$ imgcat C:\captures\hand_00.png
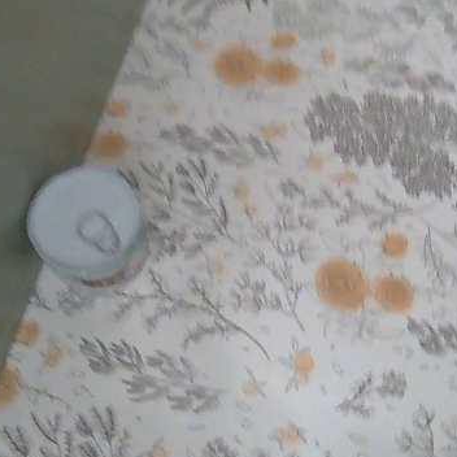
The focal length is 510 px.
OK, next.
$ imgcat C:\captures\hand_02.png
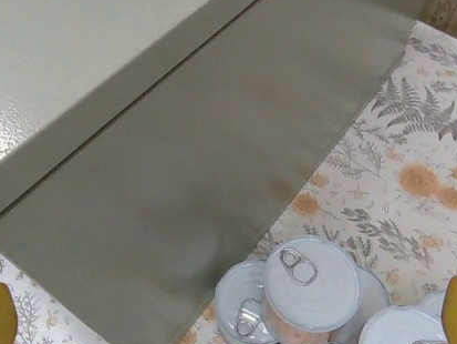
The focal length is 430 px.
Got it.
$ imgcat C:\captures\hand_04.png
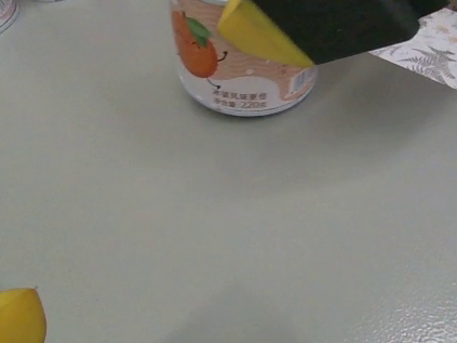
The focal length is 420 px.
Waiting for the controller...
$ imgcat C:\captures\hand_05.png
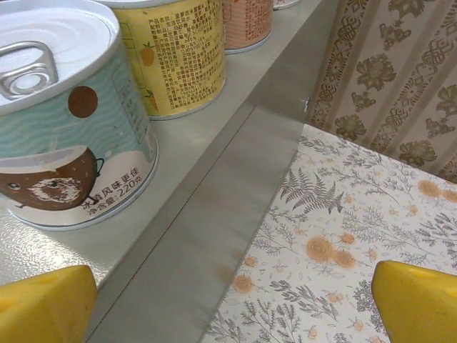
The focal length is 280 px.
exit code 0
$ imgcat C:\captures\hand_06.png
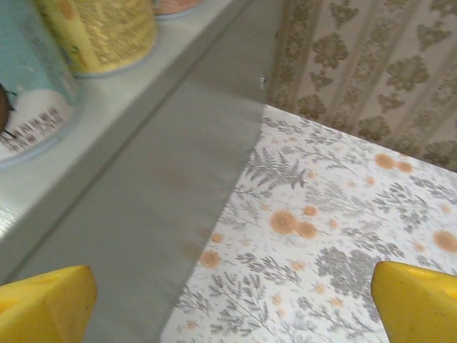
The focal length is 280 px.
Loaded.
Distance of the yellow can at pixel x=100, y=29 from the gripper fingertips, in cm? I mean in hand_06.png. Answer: 14 cm.
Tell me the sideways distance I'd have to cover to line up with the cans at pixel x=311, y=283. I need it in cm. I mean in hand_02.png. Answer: 7 cm right.
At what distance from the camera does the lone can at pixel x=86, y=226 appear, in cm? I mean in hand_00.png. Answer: 34 cm.
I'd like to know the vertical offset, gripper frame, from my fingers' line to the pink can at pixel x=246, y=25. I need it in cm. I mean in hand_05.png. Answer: 8 cm up.
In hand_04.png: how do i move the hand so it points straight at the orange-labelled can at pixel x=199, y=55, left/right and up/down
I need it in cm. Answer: 2 cm left, 3 cm up.
